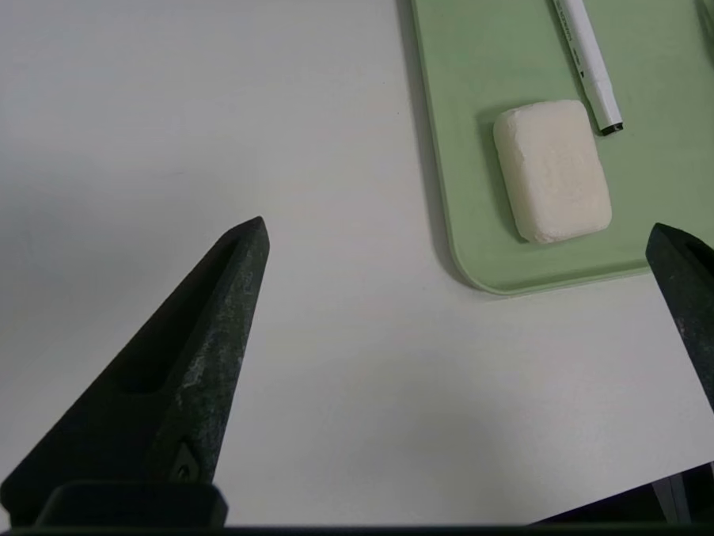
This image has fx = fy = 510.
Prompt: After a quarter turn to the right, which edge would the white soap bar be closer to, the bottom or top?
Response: Bottom

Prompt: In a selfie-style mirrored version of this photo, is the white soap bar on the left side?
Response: Yes

